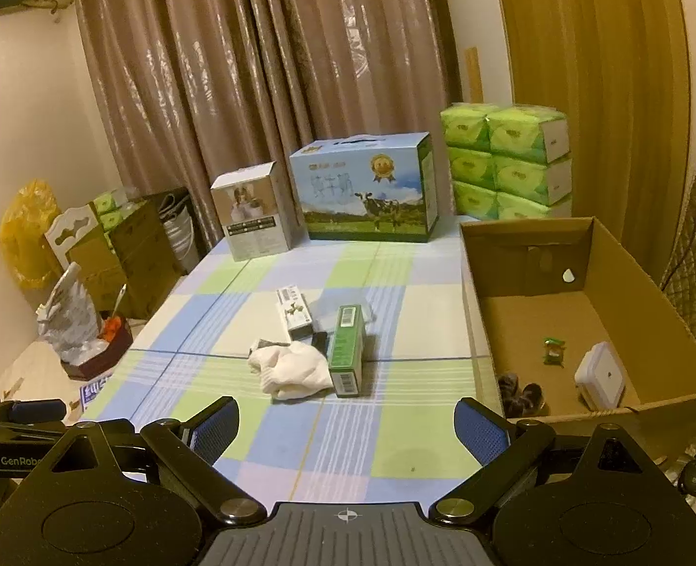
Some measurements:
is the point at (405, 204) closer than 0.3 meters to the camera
no
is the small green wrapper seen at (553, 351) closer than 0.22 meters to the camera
no
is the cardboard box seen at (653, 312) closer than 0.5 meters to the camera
yes
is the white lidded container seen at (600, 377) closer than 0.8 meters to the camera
yes
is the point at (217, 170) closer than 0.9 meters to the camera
no
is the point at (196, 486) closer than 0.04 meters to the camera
no
